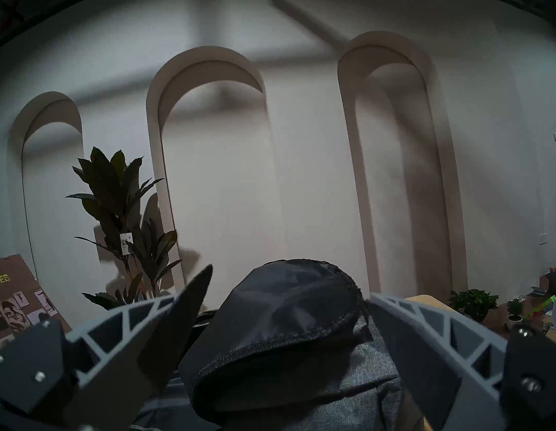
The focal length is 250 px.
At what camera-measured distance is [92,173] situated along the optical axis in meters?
1.25

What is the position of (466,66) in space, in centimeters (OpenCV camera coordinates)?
(145.2, -117.1, 165.5)

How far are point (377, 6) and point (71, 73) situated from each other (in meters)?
2.29

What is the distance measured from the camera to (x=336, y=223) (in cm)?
164.4

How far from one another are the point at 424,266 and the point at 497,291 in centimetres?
65.6

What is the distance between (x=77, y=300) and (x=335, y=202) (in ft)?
6.83

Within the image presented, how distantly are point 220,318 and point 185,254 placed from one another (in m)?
1.64

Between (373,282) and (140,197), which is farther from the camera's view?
(373,282)

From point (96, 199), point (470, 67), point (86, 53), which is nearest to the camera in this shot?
point (96, 199)

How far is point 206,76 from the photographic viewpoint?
70.03 inches

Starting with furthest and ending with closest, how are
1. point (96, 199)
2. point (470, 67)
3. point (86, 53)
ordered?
point (470, 67) → point (86, 53) → point (96, 199)

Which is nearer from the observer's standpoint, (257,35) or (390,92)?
(257,35)

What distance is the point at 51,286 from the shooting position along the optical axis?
1741mm

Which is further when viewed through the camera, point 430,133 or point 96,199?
point 430,133

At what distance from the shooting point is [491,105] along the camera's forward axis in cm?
166.4

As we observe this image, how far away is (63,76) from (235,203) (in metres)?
1.61

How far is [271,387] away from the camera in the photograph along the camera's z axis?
0.660ft

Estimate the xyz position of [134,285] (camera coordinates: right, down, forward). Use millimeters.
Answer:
(-813, 388, 1352)

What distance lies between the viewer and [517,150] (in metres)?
1.68

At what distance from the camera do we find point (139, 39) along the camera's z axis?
1.57 meters

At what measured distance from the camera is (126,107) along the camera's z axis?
1571 millimetres

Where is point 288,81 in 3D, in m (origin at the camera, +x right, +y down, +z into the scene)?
(0.067, -0.881, 1.615)

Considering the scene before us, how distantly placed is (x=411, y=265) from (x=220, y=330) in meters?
1.95
